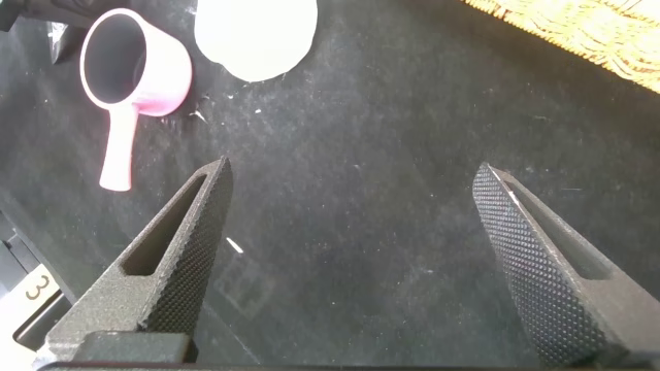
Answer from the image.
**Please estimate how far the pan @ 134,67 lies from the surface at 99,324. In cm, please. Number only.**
36.7

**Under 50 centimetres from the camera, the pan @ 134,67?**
yes

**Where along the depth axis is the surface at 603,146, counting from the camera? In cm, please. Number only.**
20.7

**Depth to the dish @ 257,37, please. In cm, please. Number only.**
30.3

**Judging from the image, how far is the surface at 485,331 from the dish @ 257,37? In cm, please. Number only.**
30.2

